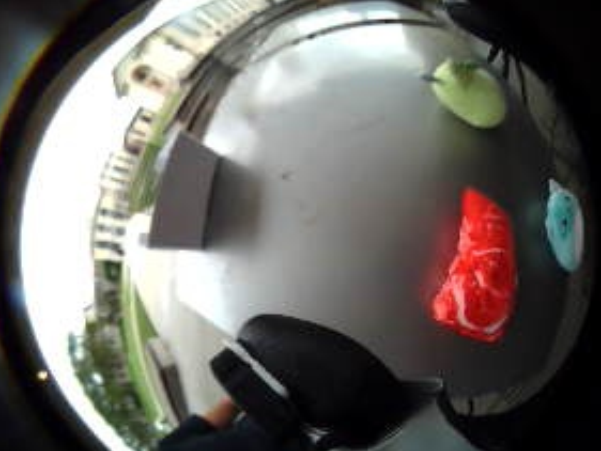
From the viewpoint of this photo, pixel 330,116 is 28.2 centimetres away.
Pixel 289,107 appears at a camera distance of 34.3 centimetres.
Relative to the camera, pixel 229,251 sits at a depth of 34.4 centimetres.
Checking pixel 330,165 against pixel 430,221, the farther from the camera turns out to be pixel 330,165.
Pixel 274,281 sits 27.1 centimetres from the camera.
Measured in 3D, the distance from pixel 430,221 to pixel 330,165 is 17.0 centimetres.
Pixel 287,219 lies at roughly 28.7 centimetres from the camera.
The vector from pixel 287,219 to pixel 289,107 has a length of 27.6 centimetres.
